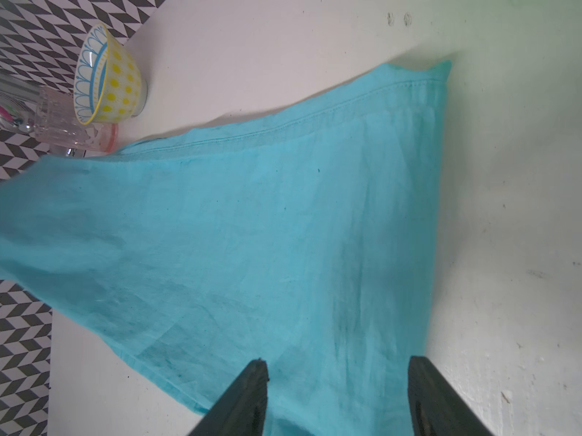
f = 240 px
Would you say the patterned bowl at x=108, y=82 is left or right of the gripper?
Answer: Left, no doubt.
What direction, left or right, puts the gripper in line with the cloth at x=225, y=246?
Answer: Left, I think.
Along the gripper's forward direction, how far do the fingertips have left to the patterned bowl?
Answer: Estimated 27.4 centimeters.
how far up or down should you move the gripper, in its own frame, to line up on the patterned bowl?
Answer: Moving 10.0 centimeters up aligns it.
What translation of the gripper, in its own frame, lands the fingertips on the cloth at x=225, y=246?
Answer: Go 8.8 centimeters left, 2.6 centimeters down and 12.7 centimeters forward.
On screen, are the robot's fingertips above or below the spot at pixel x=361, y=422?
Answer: In the 2D image, the robot's fingertips are above the spot at pixel x=361, y=422.
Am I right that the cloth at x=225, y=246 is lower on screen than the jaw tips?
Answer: No.
